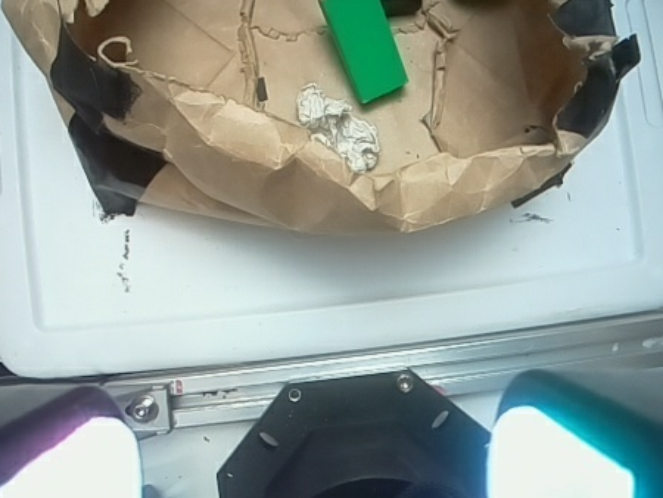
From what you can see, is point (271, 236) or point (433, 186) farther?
point (271, 236)

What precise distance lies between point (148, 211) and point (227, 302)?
0.070 meters

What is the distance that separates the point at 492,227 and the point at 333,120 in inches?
4.33

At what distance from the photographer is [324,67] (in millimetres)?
282

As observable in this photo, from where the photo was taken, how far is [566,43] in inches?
7.40

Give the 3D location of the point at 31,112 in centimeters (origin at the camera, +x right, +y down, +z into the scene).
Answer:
(-17.9, -8.2, 27.2)

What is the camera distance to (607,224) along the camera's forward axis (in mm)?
288

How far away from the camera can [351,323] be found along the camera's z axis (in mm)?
278

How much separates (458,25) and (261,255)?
178mm

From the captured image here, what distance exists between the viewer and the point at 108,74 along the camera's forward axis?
6.94 inches

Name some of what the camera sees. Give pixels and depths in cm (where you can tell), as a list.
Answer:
- crumpled white paper wad (341, 127): 26.5 cm
- white lid (335, 280): 27.8 cm
- metal rail (470, 357): 28.2 cm
- green block (363, 39): 26.1 cm
- brown paper-walled basin (290, 171)

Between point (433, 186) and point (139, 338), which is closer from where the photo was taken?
point (433, 186)

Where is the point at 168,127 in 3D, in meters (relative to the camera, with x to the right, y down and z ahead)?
(-0.063, -0.047, 0.183)

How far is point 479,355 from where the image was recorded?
283mm

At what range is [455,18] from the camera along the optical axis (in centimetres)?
28.6

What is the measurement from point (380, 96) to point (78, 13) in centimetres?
16.4

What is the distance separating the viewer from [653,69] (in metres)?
0.291
